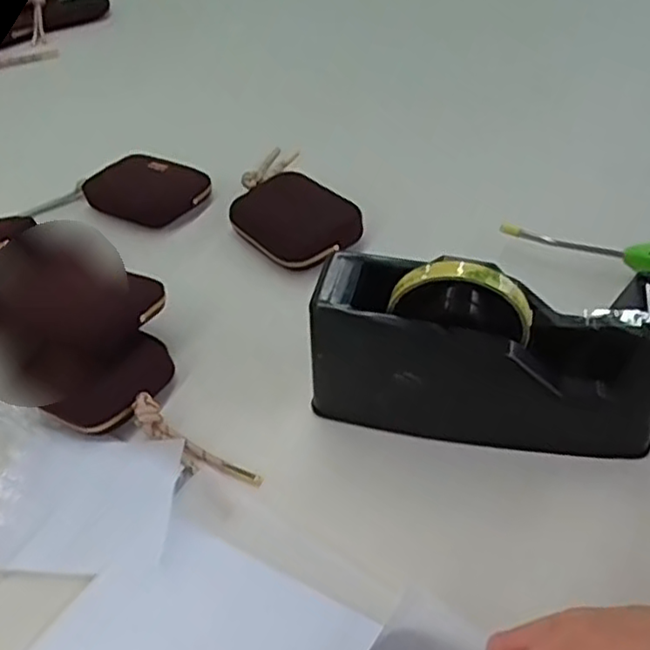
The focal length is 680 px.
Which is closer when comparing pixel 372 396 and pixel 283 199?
pixel 372 396

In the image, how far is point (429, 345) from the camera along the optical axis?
1.242ft

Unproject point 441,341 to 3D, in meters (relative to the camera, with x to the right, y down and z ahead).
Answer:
(0.065, 0.009, 0.376)

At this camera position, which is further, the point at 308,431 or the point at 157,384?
the point at 157,384

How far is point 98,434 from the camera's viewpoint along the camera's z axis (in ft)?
1.44

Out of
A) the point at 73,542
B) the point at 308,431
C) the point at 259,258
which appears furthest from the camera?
the point at 259,258

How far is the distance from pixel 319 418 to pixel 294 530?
0.08 meters

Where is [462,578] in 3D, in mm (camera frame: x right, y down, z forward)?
(71, 131, 350)

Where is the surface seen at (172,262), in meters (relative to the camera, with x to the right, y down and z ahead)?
(-0.127, -0.052, 0.567)

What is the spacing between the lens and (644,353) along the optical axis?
0.35 m

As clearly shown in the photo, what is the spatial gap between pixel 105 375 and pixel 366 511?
217mm

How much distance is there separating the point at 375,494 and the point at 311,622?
0.08m

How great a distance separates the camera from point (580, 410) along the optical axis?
378 mm

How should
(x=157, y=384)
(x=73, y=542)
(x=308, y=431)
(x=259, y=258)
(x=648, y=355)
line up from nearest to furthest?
(x=648, y=355) < (x=73, y=542) < (x=308, y=431) < (x=157, y=384) < (x=259, y=258)

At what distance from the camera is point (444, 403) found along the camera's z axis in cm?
39.7

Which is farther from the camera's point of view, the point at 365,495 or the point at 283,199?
the point at 283,199

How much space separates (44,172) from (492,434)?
2.785ft

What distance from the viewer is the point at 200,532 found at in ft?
1.27

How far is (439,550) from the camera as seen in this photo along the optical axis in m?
0.36

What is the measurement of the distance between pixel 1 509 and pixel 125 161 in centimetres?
36.1

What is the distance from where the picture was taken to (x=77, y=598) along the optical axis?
1.211ft

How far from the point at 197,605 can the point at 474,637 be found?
0.15 m

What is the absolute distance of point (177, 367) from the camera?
499 millimetres
